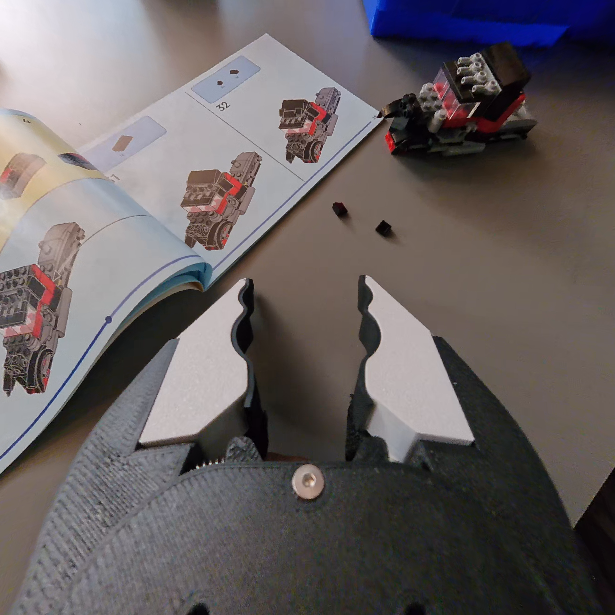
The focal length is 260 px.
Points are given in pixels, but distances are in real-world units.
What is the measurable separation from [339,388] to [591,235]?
0.751 feet

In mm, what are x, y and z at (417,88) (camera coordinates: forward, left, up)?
(222, -95, 188)

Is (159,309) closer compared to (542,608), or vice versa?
(542,608)

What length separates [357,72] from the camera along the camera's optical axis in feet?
0.718

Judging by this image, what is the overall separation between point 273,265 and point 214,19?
0.753ft

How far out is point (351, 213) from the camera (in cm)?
17.9

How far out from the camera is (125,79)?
18.8 centimetres

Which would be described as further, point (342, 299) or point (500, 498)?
point (342, 299)

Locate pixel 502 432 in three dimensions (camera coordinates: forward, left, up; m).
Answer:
(0.062, -0.047, -0.030)

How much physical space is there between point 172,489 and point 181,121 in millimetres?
222

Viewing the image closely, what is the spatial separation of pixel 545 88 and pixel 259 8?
271 mm

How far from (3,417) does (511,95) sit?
0.328 metres

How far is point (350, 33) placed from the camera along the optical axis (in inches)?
9.11

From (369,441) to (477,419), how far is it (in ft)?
0.095

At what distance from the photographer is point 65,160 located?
0.127 m

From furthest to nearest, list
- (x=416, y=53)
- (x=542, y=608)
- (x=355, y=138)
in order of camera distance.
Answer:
(x=416, y=53)
(x=355, y=138)
(x=542, y=608)

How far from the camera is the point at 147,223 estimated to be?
5.00 inches

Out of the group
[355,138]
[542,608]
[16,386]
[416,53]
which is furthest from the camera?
[416,53]

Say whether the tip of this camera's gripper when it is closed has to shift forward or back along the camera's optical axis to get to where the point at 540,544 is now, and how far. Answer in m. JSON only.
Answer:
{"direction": "back", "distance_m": 0.107}

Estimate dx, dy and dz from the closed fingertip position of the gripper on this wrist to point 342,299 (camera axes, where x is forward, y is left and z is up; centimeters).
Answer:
(0.8, -2.1, -1.1)

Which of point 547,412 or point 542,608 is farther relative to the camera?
point 547,412

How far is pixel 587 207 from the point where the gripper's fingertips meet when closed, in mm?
237

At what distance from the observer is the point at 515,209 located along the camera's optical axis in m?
0.196

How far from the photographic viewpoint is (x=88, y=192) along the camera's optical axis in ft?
0.401

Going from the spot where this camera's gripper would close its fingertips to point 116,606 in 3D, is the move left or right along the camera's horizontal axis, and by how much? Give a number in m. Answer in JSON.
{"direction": "left", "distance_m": 0.028}

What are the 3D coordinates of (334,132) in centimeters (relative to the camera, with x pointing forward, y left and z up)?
(19.6, -2.1, 13.3)

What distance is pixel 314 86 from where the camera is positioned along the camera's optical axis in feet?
0.680
